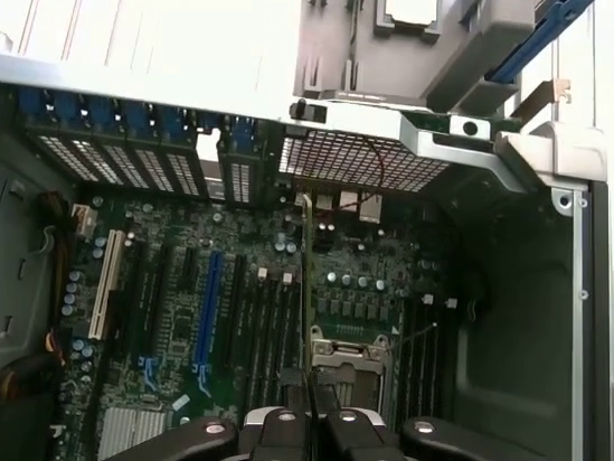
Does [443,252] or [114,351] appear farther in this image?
[443,252]

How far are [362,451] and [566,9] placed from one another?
1.144 feet

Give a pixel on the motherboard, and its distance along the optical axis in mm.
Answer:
[170, 345], 343 mm

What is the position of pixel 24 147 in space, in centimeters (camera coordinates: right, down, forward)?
(-18.1, -5.3, 27.3)

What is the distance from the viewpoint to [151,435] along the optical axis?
1.061 ft

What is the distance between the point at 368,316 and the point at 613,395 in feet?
0.57

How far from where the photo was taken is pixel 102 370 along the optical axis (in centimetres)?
32.8

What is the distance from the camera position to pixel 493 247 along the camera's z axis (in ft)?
1.11

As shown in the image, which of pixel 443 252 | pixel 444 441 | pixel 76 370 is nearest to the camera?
pixel 444 441

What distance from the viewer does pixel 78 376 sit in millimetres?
329

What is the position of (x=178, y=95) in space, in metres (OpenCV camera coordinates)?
(-0.067, -0.070, 0.229)

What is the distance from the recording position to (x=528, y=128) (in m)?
0.35

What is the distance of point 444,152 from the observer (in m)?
0.26

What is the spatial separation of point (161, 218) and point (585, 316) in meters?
0.30

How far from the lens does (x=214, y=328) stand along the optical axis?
0.35 m

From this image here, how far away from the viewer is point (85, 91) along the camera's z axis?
224mm

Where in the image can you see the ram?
[305,300]

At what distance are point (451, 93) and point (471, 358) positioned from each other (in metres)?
0.22

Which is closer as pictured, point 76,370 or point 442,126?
point 442,126
